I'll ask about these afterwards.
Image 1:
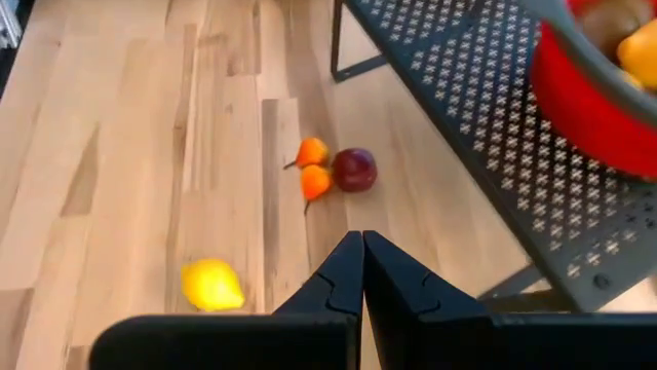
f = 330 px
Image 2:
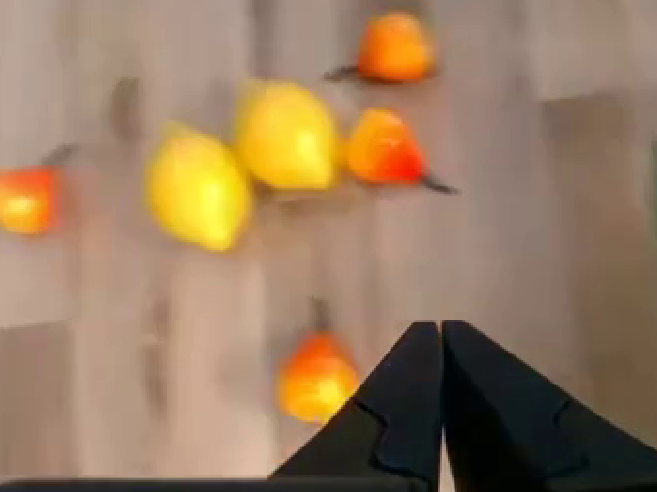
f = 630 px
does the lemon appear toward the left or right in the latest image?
left
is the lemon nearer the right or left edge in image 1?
left
